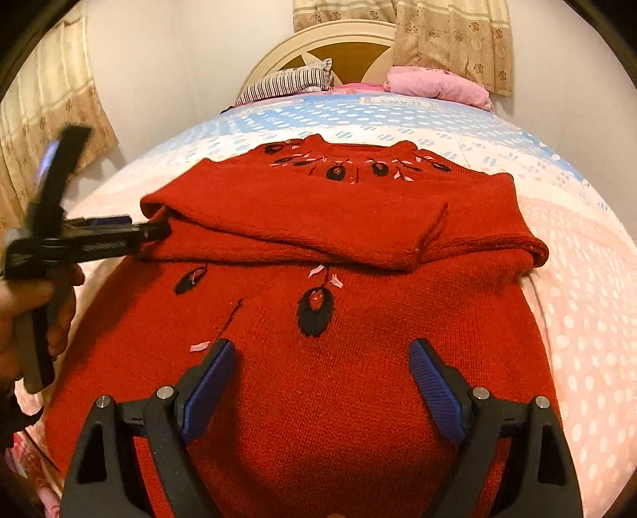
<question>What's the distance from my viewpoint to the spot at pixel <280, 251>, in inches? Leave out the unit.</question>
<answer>6.2</answer>
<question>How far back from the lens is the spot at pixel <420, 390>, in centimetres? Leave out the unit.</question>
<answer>8.9</answer>
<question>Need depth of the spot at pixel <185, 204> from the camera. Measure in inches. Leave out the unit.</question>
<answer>8.4</answer>
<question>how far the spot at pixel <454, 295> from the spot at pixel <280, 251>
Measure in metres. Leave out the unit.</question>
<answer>0.109</answer>
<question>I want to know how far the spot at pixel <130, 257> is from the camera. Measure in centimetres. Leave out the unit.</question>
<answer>19.2</answer>
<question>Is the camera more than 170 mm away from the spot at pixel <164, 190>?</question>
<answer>Yes</answer>
